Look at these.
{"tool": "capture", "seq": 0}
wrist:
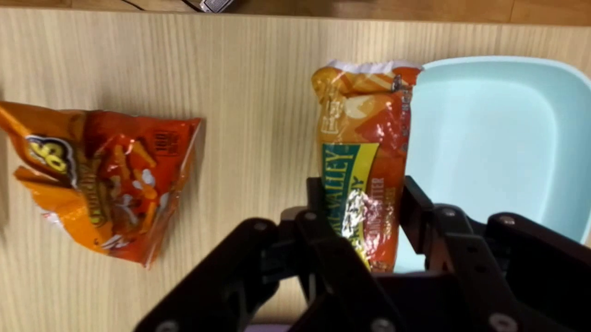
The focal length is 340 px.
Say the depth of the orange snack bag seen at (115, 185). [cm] 20.8 cm or so.
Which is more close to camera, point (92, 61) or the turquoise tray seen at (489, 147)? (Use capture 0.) Point (92, 61) sits closer.
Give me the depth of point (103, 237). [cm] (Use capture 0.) 20.5 cm or so.
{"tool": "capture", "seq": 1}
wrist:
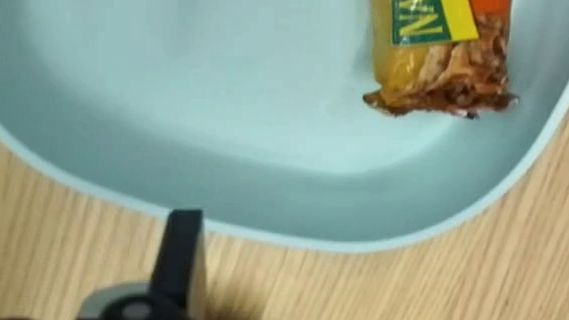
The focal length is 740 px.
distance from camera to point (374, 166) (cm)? 24.7 cm.
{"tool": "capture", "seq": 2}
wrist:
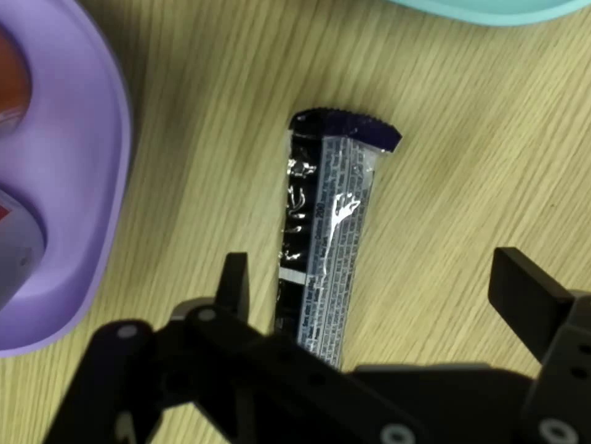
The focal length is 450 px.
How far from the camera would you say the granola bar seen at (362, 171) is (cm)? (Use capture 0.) It's 15.3 cm away.
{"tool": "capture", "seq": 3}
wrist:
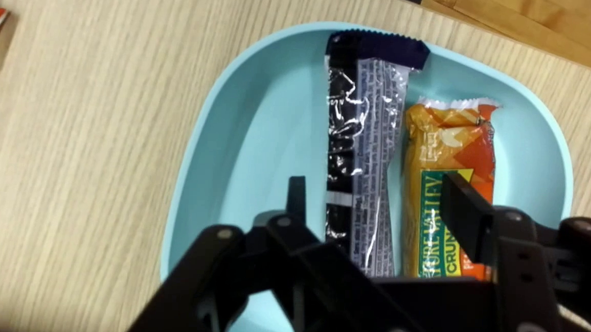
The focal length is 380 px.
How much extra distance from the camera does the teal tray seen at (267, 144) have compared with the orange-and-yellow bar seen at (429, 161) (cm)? Roughly 2.8 cm.
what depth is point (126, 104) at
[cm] Its depth is about 20.4 cm.
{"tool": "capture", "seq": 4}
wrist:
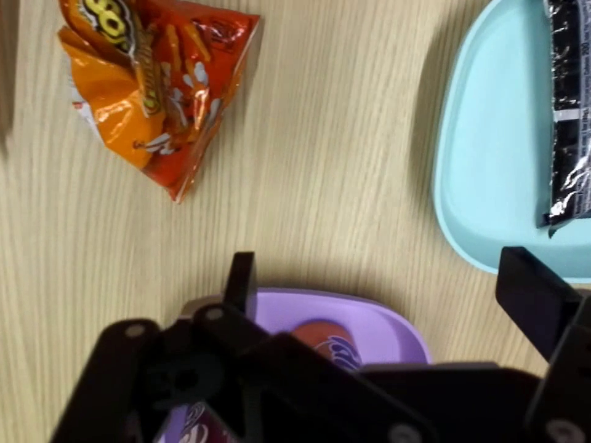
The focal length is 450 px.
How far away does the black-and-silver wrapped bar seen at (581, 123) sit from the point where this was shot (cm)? The depth is 27.1 cm.
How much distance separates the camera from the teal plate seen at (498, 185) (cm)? Somewhere near 30.8 cm.
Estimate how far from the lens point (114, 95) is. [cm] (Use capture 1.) Maybe 22.9 cm.
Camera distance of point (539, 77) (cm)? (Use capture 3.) 20.2 cm from the camera.
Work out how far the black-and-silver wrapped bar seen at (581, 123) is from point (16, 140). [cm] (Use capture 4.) Looks like 34.2 cm.
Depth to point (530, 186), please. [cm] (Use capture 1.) That's 26.4 cm.
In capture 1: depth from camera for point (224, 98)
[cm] About 23.9 cm from the camera.
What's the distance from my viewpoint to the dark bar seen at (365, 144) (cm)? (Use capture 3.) 17.9 cm.
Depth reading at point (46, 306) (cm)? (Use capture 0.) Depth: 27.4 cm.
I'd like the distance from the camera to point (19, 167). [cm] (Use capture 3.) That's 20.6 cm.
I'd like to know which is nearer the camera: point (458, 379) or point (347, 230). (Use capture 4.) The closer one is point (458, 379).
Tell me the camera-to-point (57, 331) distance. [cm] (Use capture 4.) Roughly 31.7 cm from the viewpoint.
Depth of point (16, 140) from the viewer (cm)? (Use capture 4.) Maybe 27.6 cm.
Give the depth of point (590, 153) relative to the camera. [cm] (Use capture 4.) About 27.8 cm from the camera.
